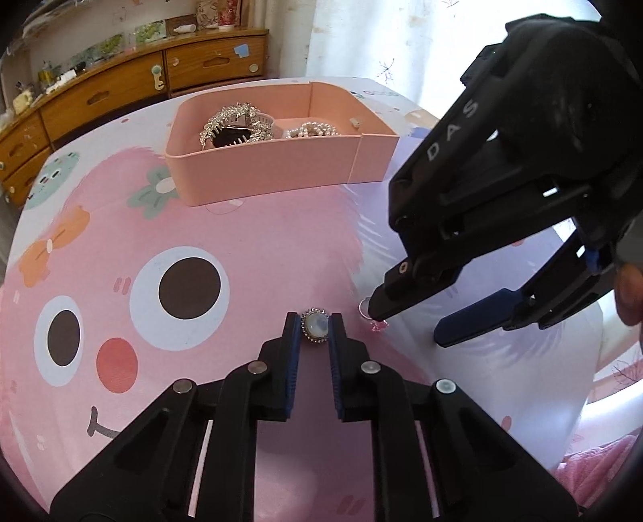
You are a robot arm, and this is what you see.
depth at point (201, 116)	21.3 cm
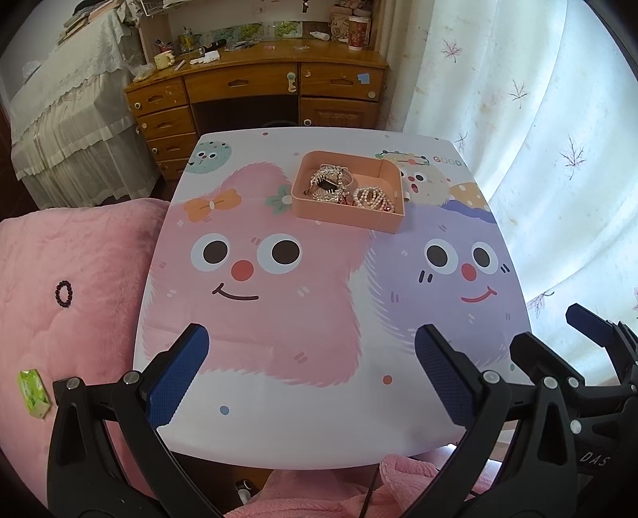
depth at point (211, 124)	104.2 cm
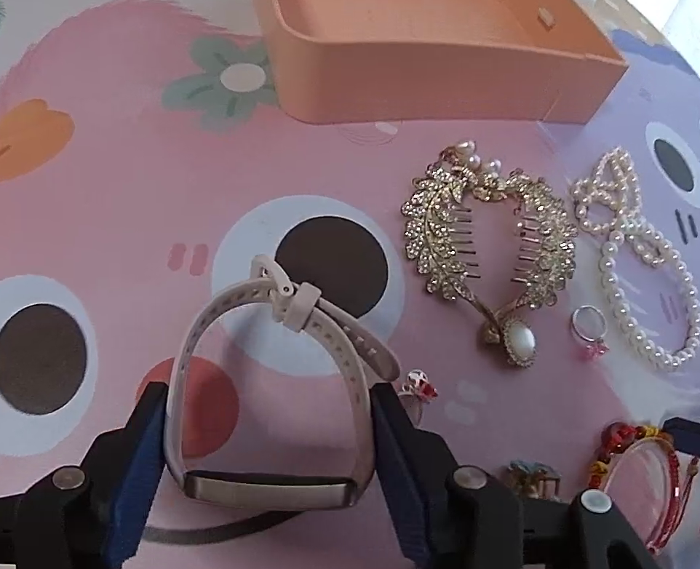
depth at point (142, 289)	14.6 cm
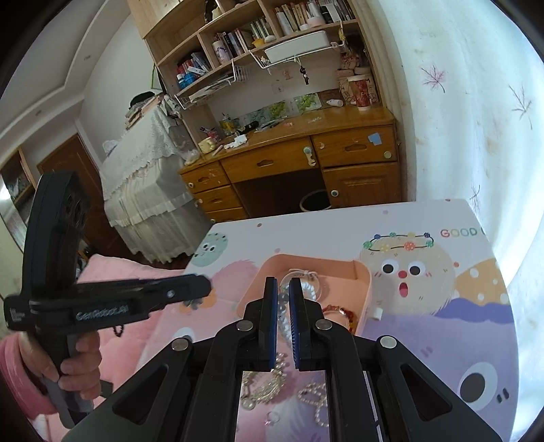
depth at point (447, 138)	31.2 cm
